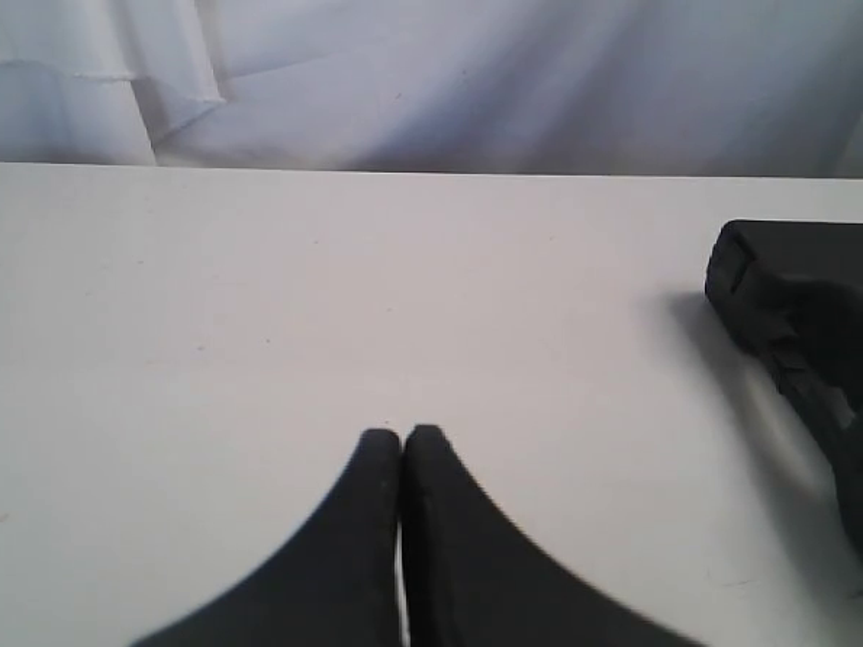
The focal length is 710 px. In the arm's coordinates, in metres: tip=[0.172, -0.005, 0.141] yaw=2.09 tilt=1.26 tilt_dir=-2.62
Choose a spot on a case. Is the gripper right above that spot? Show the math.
Case: at (799, 311)
Where the gripper would land: below the picture
Gap right in the picture ≈ 0.227 m
Gap up in the picture ≈ 0.250 m
Picture right, in the arm's axes = (cos(yaw), sin(yaw)) = (cos(2.09), sin(2.09)) = (-0.496, 0.868)
Picture up, in the arm's axes = (-sin(yaw), cos(yaw)) = (-0.868, -0.496)
Move = gap right × picture right + gap up × picture up = 0.227 × (-0.496, 0.868) + 0.250 × (-0.868, -0.496) = (-0.330, 0.073) m
Goal = tip + move = (0.172, -0.005) + (-0.330, 0.073) = (-0.158, 0.068) m
Distance to move = √((-0.330)² + 0.073²) = 0.338 m
Lined up (within 0.02 m)? 0.338 ≥ 0.02, so no
